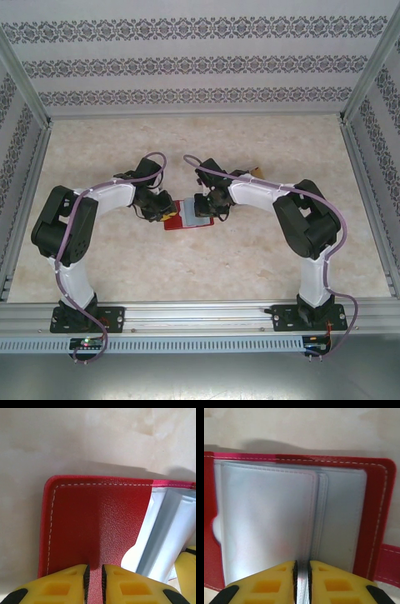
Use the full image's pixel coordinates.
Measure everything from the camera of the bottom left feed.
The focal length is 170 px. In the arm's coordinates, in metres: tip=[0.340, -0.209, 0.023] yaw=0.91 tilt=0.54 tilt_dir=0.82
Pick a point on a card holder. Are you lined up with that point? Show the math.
Card holder: pixel (92, 522)
Going straight down, the gripper lands at: (92, 568)
Offset right in the image ≈ 0.000 m
Offset up in the image ≈ 0.031 m
Image right, in the arm's axes = (cos(yaw), sin(yaw)) = (cos(0.91), sin(0.91)) = (0.614, 0.790)
Image up, in the arm's axes = (-sin(yaw), cos(yaw)) = (-0.790, 0.614)
Move = offset right × image right + offset up × image up = 0.000 × (0.614, 0.790) + 0.031 × (-0.790, 0.614) = (-0.024, 0.019) m
Target = tip + move = (0.340, -0.209) + (-0.024, 0.019) = (0.316, -0.190) m
Length of the move = √((-0.024)² + 0.019²) = 0.031 m
Lined up (within 0.02 m)? 0.031 ≥ 0.02, so no
